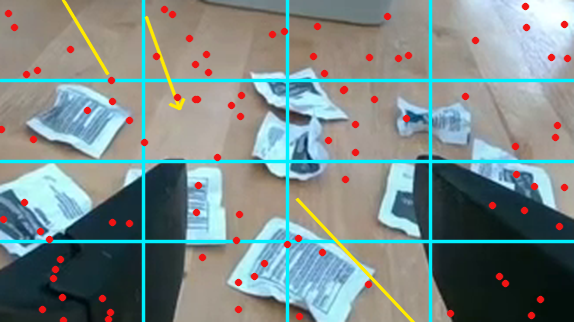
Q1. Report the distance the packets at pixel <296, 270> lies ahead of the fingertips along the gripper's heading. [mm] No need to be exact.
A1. That'd be 119 mm.

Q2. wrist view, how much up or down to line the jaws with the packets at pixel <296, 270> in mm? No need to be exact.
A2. I'd say 117 mm down.

